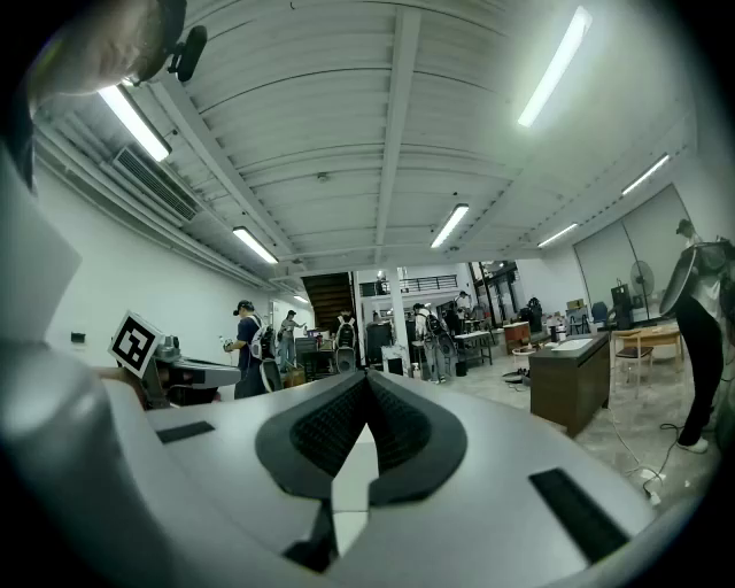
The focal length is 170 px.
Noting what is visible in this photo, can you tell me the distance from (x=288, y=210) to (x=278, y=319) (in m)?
3.35

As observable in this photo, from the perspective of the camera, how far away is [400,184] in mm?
1982

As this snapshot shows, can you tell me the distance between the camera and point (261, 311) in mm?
4357

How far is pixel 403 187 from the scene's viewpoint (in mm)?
2035

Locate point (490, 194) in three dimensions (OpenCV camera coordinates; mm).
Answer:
(1839, -1435, 2112)

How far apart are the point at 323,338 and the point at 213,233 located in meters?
3.29

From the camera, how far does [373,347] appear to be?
3.80 metres

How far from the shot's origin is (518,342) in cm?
348.7

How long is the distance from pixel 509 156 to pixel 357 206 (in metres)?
2.08

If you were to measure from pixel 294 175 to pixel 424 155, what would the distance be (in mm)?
1450

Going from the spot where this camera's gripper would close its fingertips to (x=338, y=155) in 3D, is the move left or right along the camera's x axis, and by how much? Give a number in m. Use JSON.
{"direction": "left", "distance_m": 0.311}

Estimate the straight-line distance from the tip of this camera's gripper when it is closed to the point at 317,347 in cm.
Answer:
390.1

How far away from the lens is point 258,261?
3.41m

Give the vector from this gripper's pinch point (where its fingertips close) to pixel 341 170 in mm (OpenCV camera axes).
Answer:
(-299, -1386, 1602)

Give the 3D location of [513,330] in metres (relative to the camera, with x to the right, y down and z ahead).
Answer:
(3.660, 1.027, 3.584)

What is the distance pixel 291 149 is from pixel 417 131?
1.24 m

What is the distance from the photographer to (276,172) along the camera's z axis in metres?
1.57

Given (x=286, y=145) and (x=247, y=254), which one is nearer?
(x=286, y=145)

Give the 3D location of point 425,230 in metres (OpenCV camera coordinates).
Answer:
(1.055, -1.112, 3.070)

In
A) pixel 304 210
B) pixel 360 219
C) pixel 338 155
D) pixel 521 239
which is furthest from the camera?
pixel 521 239

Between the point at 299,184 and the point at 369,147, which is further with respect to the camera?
the point at 299,184

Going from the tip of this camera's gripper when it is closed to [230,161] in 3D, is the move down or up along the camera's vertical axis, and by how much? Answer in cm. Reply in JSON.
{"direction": "up", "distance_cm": 138.2}

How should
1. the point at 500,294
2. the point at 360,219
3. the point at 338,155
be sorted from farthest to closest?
1. the point at 500,294
2. the point at 360,219
3. the point at 338,155

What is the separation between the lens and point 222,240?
2.46 metres

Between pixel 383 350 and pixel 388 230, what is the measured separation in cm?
223.3

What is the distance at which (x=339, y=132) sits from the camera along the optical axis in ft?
4.17

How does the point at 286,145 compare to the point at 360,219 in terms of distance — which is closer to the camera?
the point at 286,145
